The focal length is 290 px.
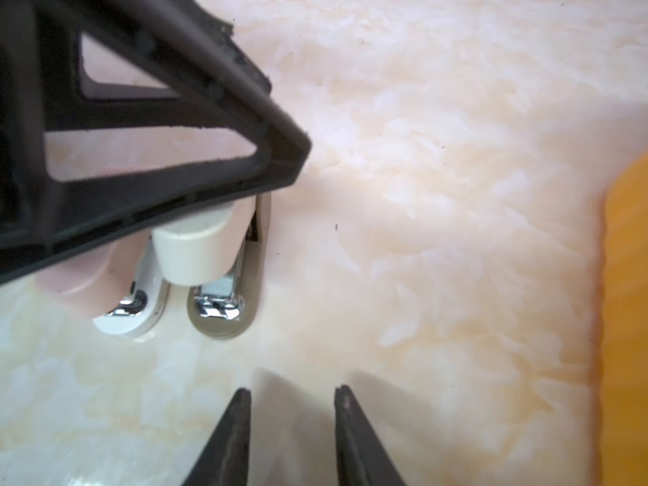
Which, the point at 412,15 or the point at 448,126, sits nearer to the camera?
the point at 448,126

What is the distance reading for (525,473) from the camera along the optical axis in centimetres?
10.3

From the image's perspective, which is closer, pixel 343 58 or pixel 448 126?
pixel 448 126

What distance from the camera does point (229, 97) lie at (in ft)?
0.19

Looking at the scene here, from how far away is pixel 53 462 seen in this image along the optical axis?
88 mm

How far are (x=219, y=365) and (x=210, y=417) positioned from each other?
1.6 centimetres

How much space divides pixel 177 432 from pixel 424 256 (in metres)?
0.12

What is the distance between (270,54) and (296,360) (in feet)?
0.62

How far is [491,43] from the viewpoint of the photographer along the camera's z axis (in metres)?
0.21

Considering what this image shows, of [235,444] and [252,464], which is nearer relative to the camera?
[235,444]

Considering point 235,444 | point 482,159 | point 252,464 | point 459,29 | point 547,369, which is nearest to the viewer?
point 235,444

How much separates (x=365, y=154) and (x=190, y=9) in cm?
10.5

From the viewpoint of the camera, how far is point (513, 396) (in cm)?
11.3

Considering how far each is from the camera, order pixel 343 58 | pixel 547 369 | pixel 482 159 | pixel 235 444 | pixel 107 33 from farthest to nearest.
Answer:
pixel 343 58
pixel 482 159
pixel 547 369
pixel 235 444
pixel 107 33

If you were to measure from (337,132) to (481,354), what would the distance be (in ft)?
0.40

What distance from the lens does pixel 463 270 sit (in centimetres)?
13.4

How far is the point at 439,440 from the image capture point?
0.342ft

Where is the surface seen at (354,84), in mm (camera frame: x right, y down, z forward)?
(18, -95, 185)

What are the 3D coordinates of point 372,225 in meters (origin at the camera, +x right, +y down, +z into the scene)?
(0.022, -0.008, 0.140)

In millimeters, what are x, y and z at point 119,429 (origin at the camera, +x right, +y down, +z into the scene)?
(-74, 63, 95)

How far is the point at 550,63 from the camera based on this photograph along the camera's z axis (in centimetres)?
20.5

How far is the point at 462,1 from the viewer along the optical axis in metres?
0.24

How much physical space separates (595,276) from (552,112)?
99 millimetres
